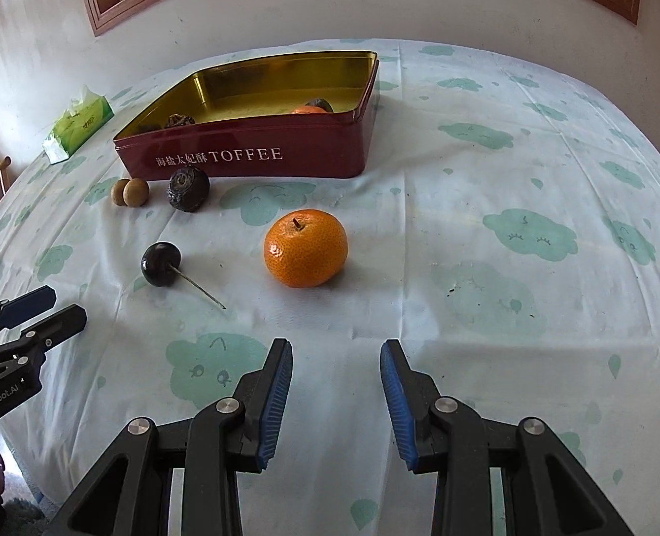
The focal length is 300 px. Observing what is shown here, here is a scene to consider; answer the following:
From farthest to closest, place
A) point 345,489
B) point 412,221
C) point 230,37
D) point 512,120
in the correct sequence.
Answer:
point 230,37 > point 512,120 > point 412,221 > point 345,489

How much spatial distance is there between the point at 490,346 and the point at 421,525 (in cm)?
9.0

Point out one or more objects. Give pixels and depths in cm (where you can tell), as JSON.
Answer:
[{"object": "green tissue pack", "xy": [79, 124]}, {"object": "red TOFFEE tin", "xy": [259, 157], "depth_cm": 20.8}, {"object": "orange", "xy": [305, 248], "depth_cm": 13.9}, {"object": "dark wrinkled fruit", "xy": [188, 189], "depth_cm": 19.8}, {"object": "stem", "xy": [197, 286], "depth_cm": 16.2}]

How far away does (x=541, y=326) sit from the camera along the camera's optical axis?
130 mm

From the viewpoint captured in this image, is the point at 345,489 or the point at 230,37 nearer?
the point at 345,489

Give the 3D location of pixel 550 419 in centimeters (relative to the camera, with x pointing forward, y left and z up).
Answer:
(10.2, -10.4, -7.2)

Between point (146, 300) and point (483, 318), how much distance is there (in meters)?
0.195

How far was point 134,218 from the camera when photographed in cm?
21.6

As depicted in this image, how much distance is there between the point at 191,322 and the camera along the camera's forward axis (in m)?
0.154

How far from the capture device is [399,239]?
17.2 cm

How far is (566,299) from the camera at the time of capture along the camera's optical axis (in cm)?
13.6

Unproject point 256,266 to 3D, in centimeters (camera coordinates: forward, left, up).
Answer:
(17.2, 4.2, 0.1)

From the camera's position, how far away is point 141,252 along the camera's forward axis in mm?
190

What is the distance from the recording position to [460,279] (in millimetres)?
152

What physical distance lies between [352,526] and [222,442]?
7.7 centimetres

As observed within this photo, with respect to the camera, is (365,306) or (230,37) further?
(230,37)

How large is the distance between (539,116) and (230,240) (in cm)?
36.3

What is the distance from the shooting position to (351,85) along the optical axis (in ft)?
1.005
